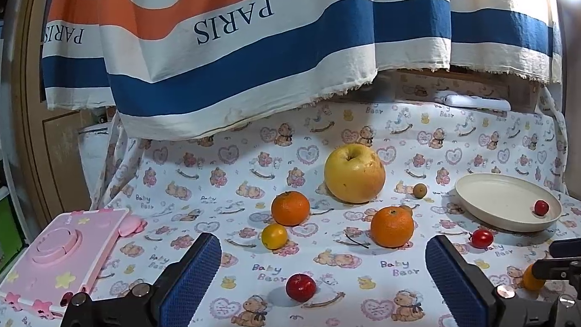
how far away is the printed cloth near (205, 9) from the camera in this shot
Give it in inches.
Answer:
11.5
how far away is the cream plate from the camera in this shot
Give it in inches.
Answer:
13.7
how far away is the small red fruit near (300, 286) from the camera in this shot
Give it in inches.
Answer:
7.8
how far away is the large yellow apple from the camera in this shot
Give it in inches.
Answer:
13.7
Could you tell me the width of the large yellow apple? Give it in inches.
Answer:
3.5
